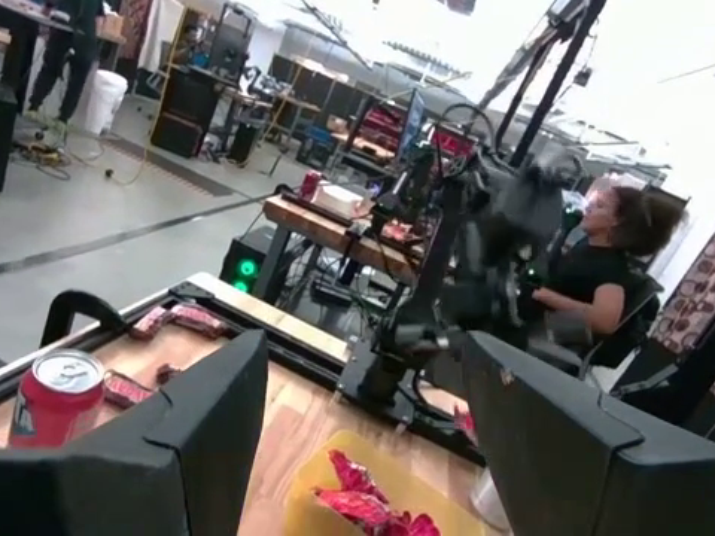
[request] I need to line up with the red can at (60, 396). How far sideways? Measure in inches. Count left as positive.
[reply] +8.7
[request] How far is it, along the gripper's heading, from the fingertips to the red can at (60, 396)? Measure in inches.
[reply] 8.9
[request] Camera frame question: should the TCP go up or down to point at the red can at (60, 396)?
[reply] down
